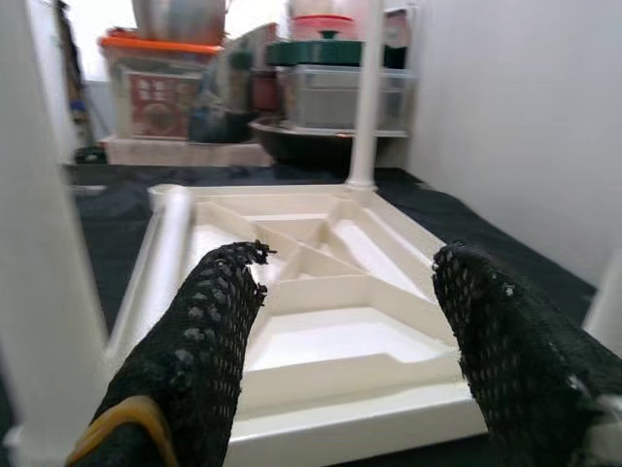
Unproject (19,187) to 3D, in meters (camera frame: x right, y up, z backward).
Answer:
(-0.089, 0.012, -0.121)

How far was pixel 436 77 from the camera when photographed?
31.61 inches

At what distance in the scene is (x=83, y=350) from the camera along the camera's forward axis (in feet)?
0.477

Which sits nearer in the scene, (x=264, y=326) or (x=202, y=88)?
(x=264, y=326)

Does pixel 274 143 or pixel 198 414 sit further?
pixel 274 143

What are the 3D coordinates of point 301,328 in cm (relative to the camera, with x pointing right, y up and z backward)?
(-0.7, -7.9, -31.0)

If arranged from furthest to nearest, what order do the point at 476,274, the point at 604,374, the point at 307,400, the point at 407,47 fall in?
1. the point at 407,47
2. the point at 307,400
3. the point at 476,274
4. the point at 604,374

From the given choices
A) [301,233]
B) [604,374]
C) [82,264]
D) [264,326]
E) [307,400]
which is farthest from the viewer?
[301,233]

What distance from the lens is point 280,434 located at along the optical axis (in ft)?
0.643

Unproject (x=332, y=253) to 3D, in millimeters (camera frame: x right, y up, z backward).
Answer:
(25, -29, -445)

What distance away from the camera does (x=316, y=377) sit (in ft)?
0.743

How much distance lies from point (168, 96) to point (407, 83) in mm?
640

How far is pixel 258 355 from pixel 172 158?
937mm

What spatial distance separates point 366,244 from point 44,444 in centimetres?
36.7

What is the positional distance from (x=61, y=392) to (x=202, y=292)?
0.111m

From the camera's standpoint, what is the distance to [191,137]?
1112 millimetres

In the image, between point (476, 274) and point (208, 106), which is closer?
point (476, 274)

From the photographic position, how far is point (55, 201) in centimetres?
12.8

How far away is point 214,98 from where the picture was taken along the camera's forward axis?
1.109m

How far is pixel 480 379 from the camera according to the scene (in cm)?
7.7

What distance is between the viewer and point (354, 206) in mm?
568

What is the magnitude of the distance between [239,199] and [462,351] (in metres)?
0.493

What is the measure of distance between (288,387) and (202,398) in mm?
171
